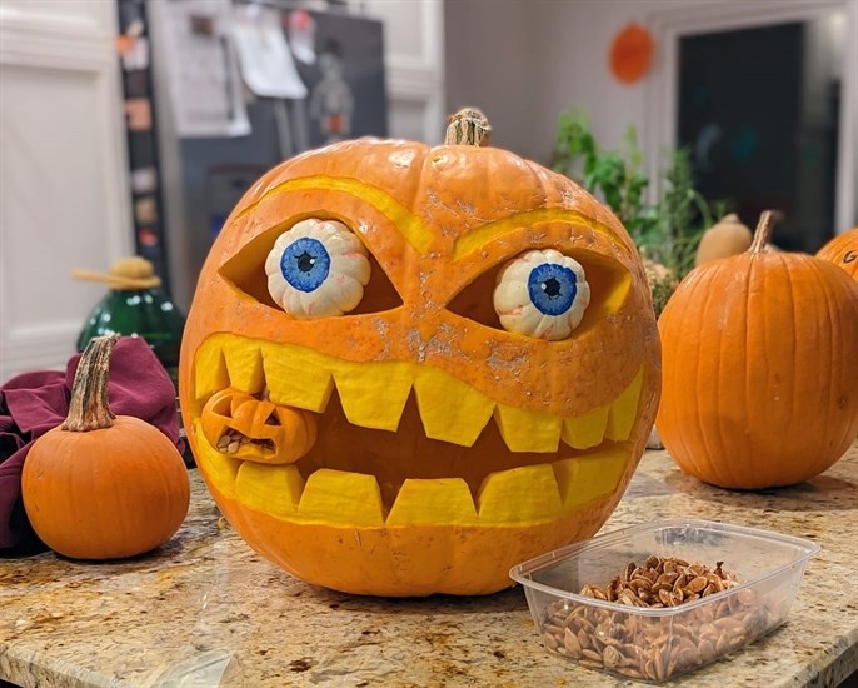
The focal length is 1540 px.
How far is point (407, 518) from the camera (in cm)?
103.0
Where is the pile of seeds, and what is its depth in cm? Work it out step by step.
Position in the image: (656, 632)
Endpoints: (543, 634), (766, 609)
Apparent size = √((766 − 543)² + (634 − 609)²) = 224 px
Actual size ≈ 14.0 cm
Distance = focal length × actual size / apparent size = 1540 × 14.0 / 224 = 96.2 cm
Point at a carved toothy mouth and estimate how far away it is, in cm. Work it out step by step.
Position in the image: (404, 462)
Endpoints: (194, 417), (622, 469)
Apparent size = √((622 − 194)² + (469 − 417)²) = 431 px
Actual size ≈ 29.2 cm
Distance = focal length × actual size / apparent size = 1540 × 29.2 / 431 = 104.3 cm
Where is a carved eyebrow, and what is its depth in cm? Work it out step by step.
Position in the image: (364, 195)
Endpoints: (272, 188), (432, 235)
Apparent size = √((432 − 272)² + (235 − 188)²) = 167 px
Actual size ≈ 11.3 cm
Distance = focal length × actual size / apparent size = 1540 × 11.3 / 167 = 104.2 cm
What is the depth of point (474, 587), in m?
1.061
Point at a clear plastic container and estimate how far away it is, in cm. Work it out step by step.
Position in the image: (664, 626)
Endpoints: (532, 613), (802, 576)
Apparent size = √((802 − 532)² + (613 − 576)²) = 273 px
Actual size ≈ 17.4 cm
Distance = focal length × actual size / apparent size = 1540 × 17.4 / 273 = 98.2 cm
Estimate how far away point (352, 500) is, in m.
1.031
